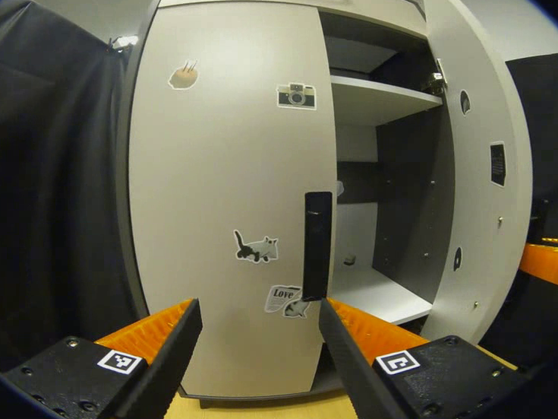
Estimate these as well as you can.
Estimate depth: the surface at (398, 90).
32.0cm
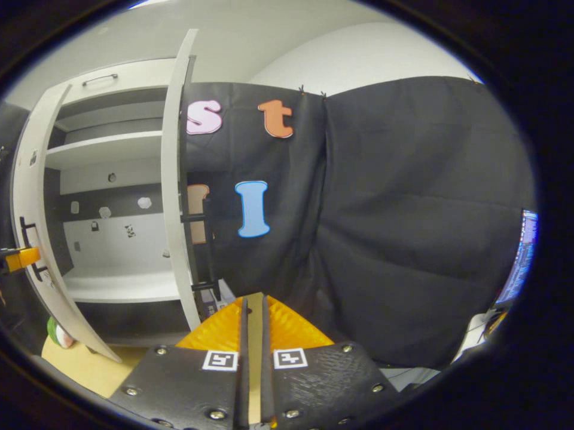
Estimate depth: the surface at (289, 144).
110.1cm
